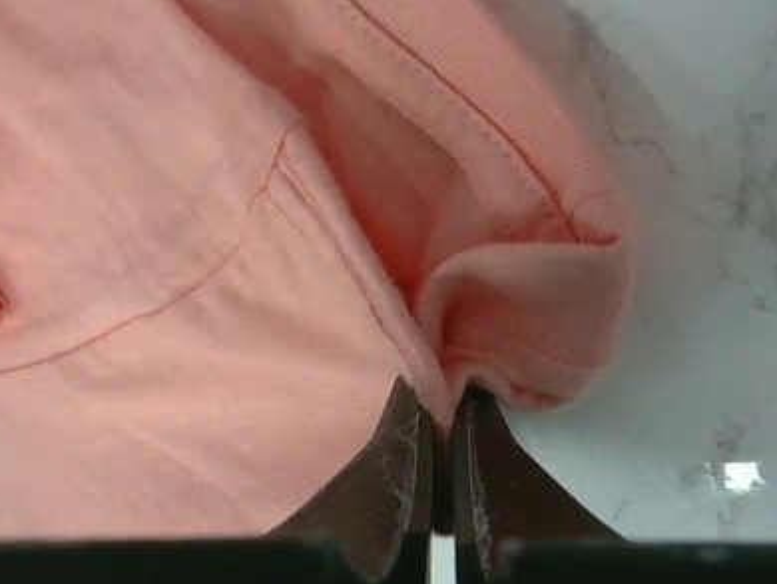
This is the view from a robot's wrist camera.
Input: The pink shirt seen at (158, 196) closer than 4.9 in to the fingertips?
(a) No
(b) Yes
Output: b
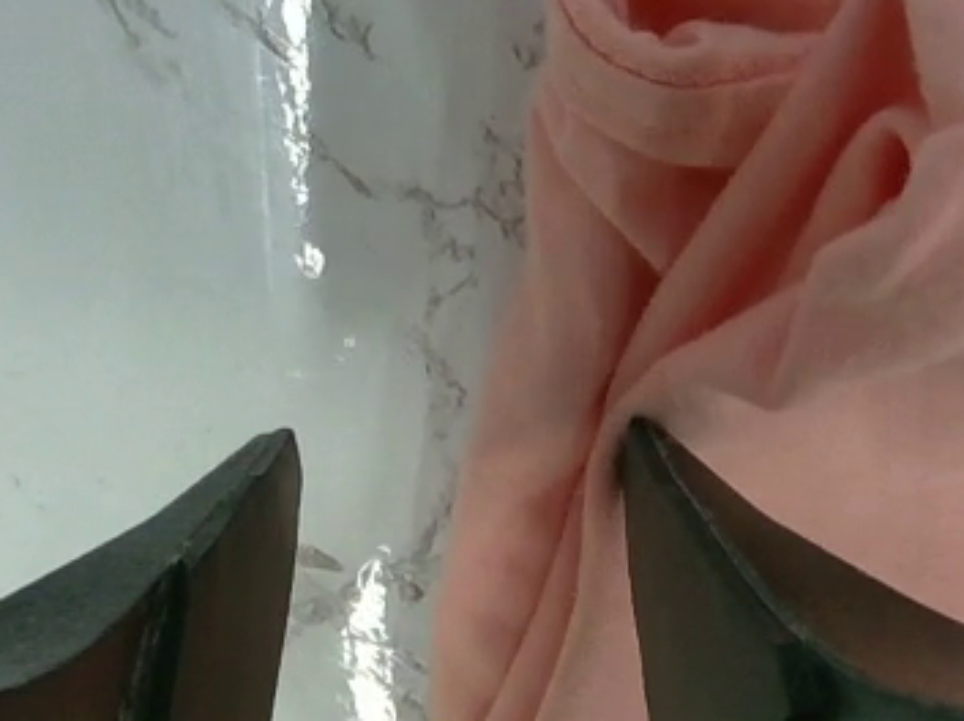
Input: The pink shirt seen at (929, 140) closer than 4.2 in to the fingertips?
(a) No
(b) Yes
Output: b
